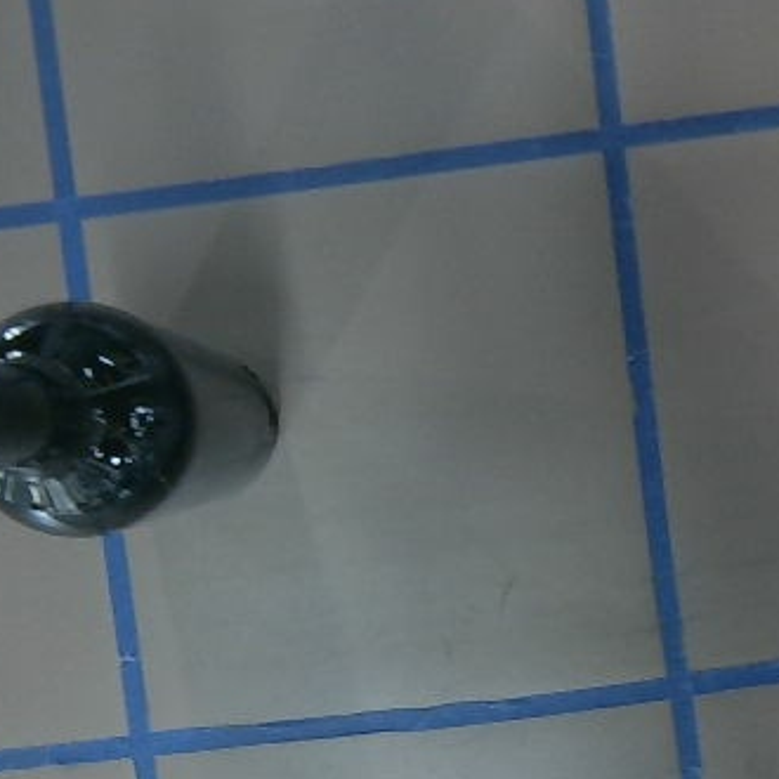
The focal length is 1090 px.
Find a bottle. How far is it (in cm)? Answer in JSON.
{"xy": [81, 416], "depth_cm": 30.1}
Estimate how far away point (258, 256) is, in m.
0.477
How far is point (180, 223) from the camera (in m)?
0.477
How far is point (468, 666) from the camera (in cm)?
48.4
